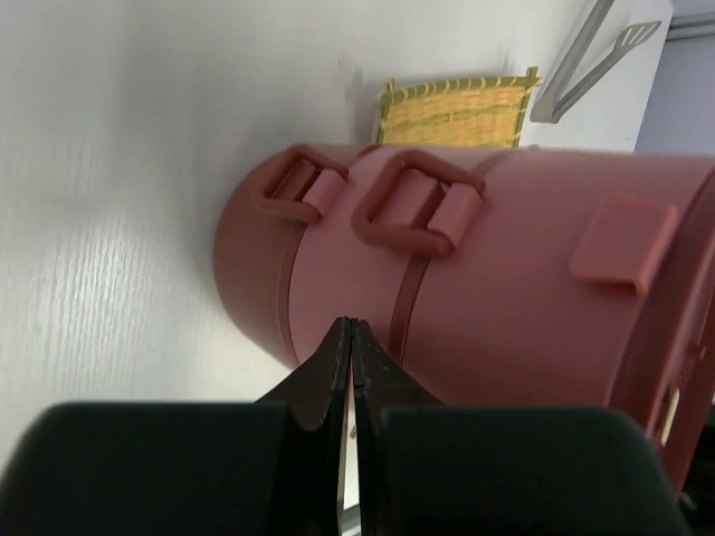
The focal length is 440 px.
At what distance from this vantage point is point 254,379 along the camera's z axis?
31.1 cm

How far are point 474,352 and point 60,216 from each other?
8.00 inches

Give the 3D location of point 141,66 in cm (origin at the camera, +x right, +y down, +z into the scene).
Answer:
(-11.0, -10.4, 21.8)

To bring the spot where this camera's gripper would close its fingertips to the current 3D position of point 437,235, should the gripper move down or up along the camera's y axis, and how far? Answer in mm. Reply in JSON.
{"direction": "up", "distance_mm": 31}

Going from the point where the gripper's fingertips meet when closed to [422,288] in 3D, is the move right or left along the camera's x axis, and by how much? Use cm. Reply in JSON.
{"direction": "right", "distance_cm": 2.3}

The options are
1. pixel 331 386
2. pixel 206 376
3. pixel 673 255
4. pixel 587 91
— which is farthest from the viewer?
pixel 587 91

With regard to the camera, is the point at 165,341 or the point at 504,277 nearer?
the point at 504,277

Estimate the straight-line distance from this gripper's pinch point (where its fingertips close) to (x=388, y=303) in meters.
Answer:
0.015

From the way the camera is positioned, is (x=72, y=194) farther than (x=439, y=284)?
Yes

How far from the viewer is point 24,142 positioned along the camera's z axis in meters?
0.194

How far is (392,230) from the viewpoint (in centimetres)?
15.1

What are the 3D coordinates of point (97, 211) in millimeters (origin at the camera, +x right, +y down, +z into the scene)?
(-133, -31, 220)

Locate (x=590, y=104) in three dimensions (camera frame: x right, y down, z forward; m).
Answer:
(0.307, -0.223, 0.573)

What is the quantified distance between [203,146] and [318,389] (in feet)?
0.672

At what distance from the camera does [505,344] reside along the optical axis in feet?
0.405

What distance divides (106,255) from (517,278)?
0.675 ft

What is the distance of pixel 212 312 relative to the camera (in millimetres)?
276

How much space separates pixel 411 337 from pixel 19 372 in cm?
20.0

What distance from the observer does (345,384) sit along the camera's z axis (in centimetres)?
9.2

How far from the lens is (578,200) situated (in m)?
0.129

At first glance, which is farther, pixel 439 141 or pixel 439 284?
pixel 439 141

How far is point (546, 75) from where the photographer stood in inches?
18.94

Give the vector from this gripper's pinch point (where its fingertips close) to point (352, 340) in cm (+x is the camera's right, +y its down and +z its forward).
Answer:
(0.0, 0.0, -2.7)

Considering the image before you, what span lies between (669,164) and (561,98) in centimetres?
44.1

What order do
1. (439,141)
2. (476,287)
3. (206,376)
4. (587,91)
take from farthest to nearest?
(587,91) → (439,141) → (206,376) → (476,287)

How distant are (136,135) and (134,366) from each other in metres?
0.130

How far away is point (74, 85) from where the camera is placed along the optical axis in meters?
0.201
